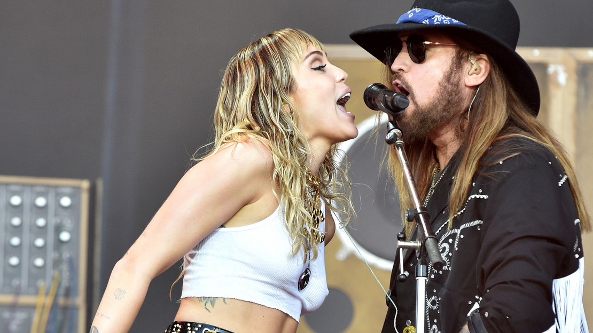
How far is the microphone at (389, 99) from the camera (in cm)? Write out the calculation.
Edges: (364, 91), (405, 109)
Physical size across the line of sight ≈ 8.3 cm
Apparent size = √((405 − 364)² + (109 − 91)²) = 45 px
Focal length ≈ 5230 px
Depth = focal length × physical size / apparent size = 5230 × 8.3 / 45 = 964.6 cm
